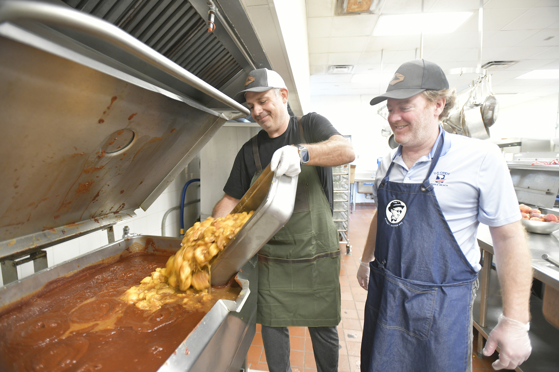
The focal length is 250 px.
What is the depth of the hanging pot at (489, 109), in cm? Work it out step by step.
Endpoints: (492, 94), (486, 127)
Actual size: about 39.1 cm
Size in pixels = sqrt((492 - 486)^2 + (127 - 94)^2) = 34 px
Depth = focal length * actual size / size in pixels = 250 * 39.1 / 34 = 287.5 cm
